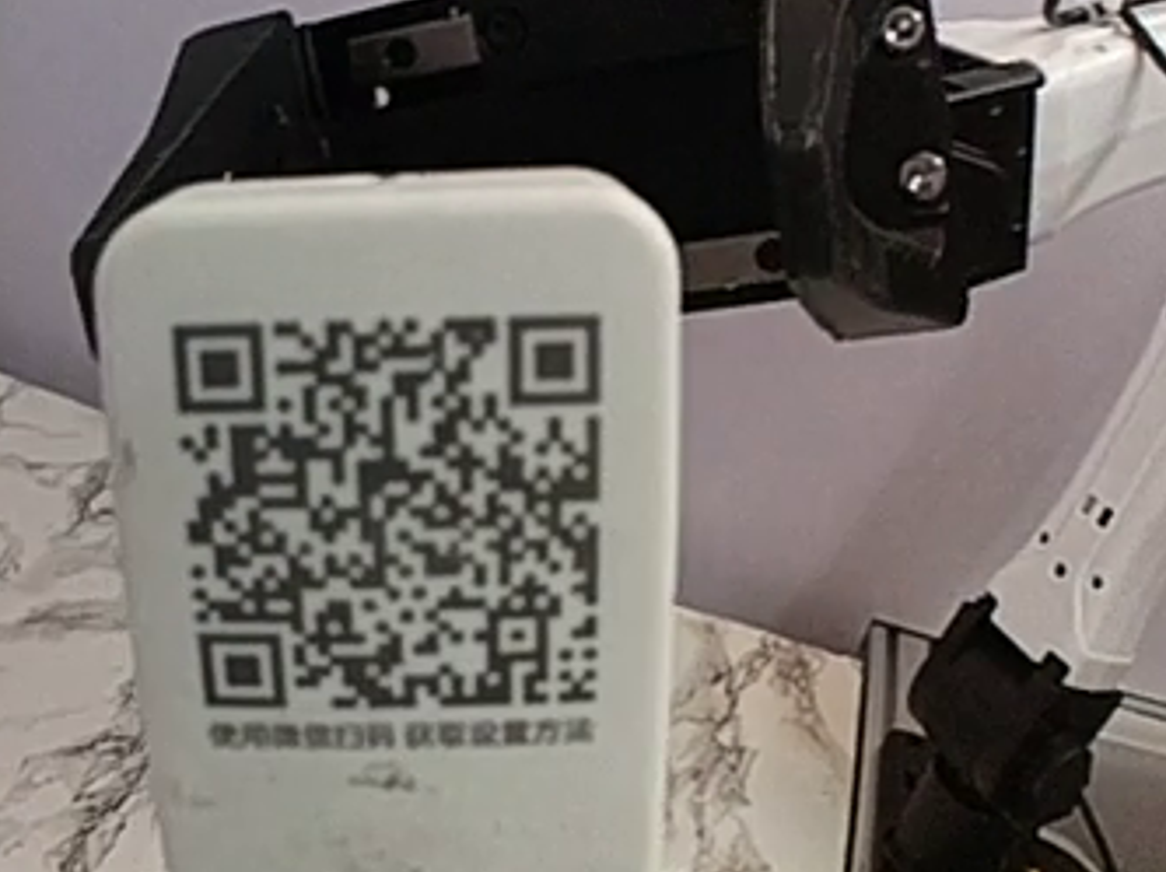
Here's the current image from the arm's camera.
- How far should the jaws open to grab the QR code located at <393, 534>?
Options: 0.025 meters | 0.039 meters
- 0.025 meters
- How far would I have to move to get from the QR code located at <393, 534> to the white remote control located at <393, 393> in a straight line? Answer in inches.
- 0.3 inches.
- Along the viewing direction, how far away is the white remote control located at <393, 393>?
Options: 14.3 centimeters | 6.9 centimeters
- 6.9 centimeters
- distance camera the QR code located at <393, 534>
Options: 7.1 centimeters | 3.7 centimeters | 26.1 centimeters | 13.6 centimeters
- 7.1 centimeters
